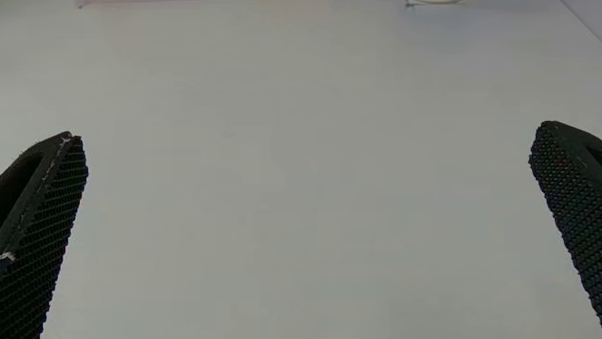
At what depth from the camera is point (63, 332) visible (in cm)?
25.4

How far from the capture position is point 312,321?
26.1 centimetres

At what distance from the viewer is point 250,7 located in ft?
1.720

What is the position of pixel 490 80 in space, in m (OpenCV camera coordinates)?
(0.132, -0.062, 0.424)

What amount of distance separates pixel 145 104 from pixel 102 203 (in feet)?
0.332

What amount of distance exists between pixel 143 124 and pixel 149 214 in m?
0.088

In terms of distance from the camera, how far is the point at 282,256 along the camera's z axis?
11.47 inches

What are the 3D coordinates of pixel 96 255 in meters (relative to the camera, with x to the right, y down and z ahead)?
(-0.102, 0.043, 0.290)

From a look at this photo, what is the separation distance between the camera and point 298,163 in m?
0.350

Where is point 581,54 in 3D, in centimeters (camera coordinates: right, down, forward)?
(20.9, -8.6, 45.6)

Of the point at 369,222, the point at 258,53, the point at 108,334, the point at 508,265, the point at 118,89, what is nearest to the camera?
the point at 108,334

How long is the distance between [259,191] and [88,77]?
0.185 meters

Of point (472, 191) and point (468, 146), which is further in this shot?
point (468, 146)

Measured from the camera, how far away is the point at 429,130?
0.377 meters

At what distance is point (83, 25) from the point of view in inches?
19.54

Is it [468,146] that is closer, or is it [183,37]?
[468,146]

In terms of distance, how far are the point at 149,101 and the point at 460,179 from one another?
0.211m

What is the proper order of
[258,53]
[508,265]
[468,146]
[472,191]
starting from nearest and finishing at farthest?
[508,265] → [472,191] → [468,146] → [258,53]

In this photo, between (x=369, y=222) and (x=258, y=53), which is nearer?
(x=369, y=222)

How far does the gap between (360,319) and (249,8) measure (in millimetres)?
339

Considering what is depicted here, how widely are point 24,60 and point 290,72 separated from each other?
209 mm

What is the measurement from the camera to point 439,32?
0.484 metres

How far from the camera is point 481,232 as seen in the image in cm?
30.6
